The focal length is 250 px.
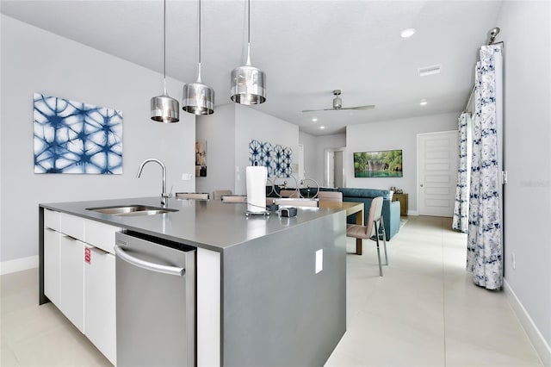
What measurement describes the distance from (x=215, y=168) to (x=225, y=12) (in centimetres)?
378

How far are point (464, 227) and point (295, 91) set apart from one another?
4093 millimetres

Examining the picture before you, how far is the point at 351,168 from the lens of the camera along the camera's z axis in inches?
321

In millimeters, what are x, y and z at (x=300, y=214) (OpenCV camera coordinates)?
(142, 175, 1423)

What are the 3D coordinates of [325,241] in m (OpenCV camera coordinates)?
(0.28, 0.32, 1.40)

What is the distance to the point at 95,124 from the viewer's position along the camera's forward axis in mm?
3459

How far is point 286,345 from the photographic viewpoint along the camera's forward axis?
1.07m

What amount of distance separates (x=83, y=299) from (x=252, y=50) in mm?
3244

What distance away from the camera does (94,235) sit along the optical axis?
1383 mm

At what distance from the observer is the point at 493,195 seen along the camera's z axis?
2357 millimetres

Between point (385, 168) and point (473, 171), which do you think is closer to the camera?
point (473, 171)

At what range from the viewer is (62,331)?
170 centimetres

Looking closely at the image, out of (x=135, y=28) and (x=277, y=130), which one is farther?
(x=277, y=130)

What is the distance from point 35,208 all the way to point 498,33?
5.41 m

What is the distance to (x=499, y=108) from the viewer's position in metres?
2.39

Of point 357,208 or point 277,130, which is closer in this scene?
point 357,208

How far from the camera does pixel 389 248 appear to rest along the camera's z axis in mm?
3715

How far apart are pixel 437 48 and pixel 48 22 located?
15.8 ft

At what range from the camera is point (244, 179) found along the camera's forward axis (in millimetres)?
5941

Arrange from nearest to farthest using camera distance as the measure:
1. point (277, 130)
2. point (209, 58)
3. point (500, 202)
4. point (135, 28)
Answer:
point (500, 202) < point (135, 28) < point (209, 58) < point (277, 130)

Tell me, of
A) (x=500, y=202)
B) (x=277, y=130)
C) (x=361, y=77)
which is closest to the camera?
(x=500, y=202)

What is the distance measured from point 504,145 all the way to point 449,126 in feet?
16.8

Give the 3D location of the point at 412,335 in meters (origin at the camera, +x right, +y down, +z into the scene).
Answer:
(0.90, 1.00, 1.68)
